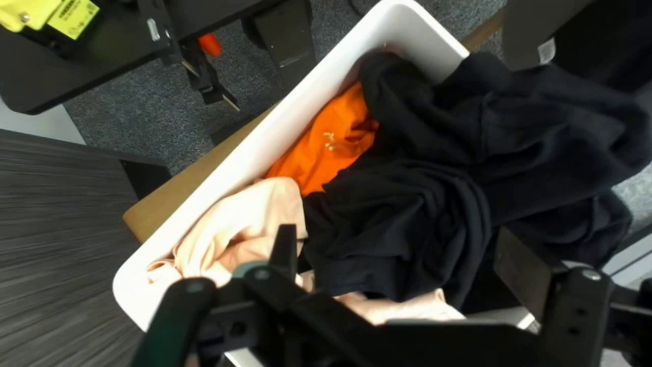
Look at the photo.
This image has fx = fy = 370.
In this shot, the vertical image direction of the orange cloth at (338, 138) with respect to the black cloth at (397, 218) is up.
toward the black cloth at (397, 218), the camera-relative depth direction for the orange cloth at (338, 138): closer
